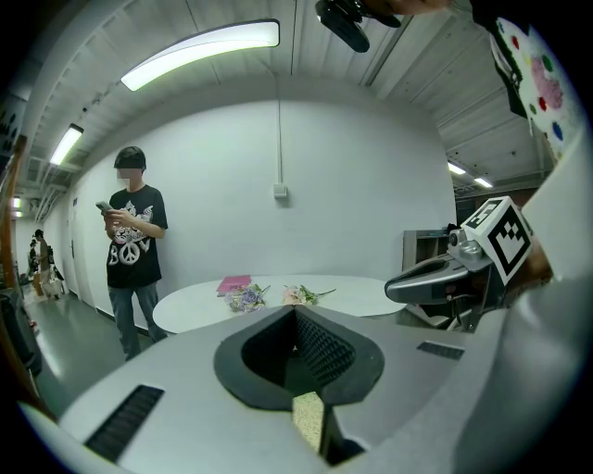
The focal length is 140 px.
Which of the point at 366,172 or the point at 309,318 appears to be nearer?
the point at 309,318

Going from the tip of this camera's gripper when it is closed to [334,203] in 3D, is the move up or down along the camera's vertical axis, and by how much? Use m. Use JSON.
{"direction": "up", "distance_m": 0.288}

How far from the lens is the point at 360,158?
92.3 cm

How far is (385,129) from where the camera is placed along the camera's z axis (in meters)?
0.934

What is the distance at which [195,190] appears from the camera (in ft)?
2.818

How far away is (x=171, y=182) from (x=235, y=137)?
0.613 m

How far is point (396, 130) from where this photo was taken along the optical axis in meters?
0.942

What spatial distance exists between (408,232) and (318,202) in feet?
2.470

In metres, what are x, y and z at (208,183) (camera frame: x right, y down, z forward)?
(-0.624, -0.382, 0.863)

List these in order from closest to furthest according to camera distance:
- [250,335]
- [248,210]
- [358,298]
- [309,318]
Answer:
[250,335] → [309,318] → [358,298] → [248,210]

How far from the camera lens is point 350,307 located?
0.484 metres

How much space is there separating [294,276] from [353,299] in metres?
0.436

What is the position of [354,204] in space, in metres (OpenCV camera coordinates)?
(0.414, -0.236, 0.933)

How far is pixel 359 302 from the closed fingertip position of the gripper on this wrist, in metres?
0.523

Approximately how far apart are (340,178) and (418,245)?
34.12 inches

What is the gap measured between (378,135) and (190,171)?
154.2 centimetres

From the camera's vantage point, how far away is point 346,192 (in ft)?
3.035

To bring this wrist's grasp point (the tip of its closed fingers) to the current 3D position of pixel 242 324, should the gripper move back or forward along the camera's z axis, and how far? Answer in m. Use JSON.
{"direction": "back", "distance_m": 0.033}

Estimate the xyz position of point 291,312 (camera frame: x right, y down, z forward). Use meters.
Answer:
(-0.004, 0.060, 0.103)

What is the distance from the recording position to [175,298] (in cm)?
52.4

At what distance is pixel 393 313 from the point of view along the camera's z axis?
16.24 inches

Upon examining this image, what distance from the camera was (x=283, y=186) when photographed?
86.0cm

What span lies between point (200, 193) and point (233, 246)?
46.1 centimetres

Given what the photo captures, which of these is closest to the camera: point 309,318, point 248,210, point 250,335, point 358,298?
point 250,335

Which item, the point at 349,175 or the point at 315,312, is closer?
the point at 315,312

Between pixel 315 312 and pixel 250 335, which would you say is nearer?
pixel 250 335

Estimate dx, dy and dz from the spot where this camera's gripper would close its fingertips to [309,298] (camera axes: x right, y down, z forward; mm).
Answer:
(47, 185, 405)
